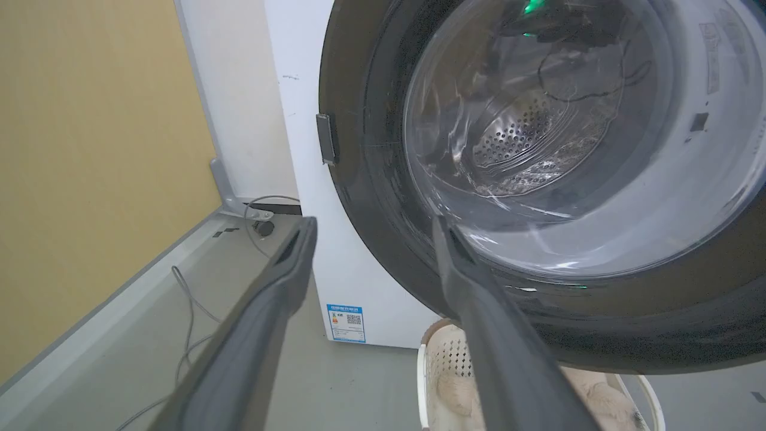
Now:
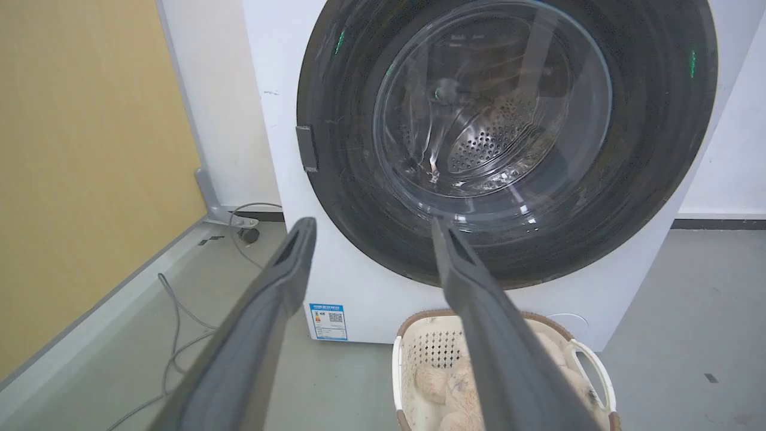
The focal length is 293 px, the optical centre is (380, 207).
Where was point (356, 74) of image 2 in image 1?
[387, 55]
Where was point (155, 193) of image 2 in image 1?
[169, 184]
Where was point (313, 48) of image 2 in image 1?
[338, 24]
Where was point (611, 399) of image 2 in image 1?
[659, 424]
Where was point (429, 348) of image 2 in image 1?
[453, 356]
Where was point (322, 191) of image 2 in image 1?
[341, 186]
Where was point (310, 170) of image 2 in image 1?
[328, 163]
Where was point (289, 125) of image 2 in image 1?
[309, 113]
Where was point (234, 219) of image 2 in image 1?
[249, 212]
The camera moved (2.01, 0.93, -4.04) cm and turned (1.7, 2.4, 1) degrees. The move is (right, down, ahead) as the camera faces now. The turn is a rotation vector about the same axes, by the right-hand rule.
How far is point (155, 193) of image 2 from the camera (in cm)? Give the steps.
In image 1: (169, 184)
Lens distortion: small
Without the rotation = (169, 184) rotated by (-1.7, -2.4, -1) degrees = (150, 196)
Disparity in x = 150 - 155 = -5 px, too small to triangulate
Depth by eye ≈ 85.8 cm
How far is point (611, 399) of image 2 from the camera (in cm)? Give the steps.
In image 1: (659, 424)
Lens distortion: too large to triangulate
Depth by eye ≈ 37.9 cm
